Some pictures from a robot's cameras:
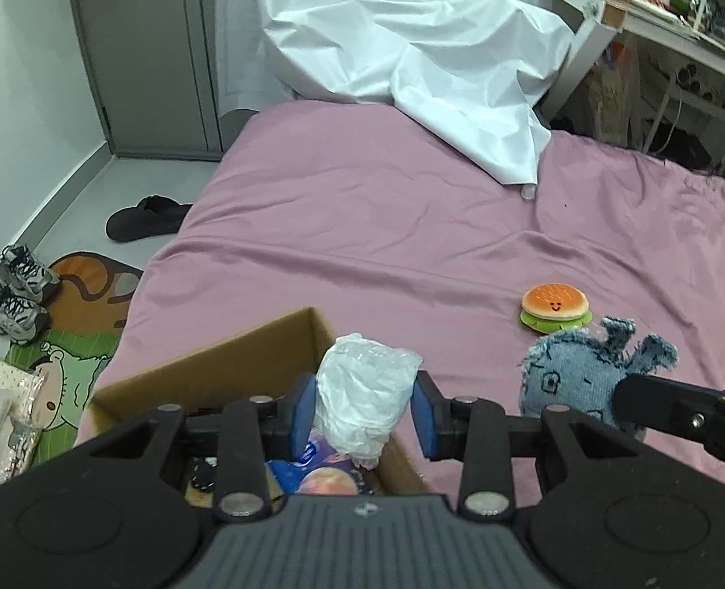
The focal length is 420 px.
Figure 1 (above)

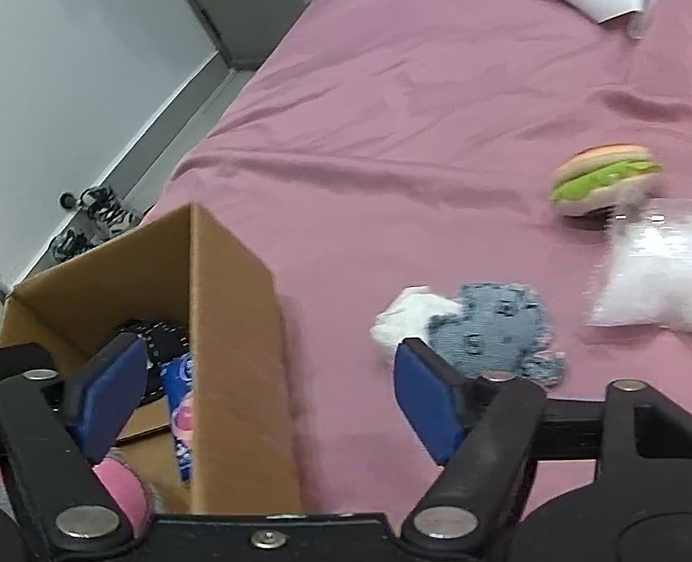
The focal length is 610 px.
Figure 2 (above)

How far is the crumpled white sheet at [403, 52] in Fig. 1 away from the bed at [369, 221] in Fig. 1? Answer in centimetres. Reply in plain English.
My estimate is 36.8 cm.
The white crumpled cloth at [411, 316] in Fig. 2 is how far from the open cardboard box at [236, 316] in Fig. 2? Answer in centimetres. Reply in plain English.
That's roughly 8.6 cm.
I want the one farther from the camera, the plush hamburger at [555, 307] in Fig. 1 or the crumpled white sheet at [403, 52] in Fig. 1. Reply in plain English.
The crumpled white sheet is deeper.
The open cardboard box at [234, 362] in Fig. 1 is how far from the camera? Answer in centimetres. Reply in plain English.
Close to 24.5 cm.
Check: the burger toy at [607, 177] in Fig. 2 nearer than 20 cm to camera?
No.
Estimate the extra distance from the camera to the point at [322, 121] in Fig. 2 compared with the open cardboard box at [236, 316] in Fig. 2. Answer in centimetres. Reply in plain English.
The point at [322, 121] in Fig. 2 is farther by 18.8 cm.
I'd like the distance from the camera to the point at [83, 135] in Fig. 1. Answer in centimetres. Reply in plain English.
It's roughly 115.3 cm from the lens.
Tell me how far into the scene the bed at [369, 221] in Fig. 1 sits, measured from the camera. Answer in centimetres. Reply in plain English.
Close to 42.5 cm.
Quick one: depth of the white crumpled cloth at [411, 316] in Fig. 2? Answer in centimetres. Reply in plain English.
30.0 cm, roughly.
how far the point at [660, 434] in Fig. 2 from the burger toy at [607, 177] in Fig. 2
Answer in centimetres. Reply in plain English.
I'd say 22.2 cm.
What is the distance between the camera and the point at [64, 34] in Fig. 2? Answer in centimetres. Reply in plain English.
Looks like 126.5 cm.
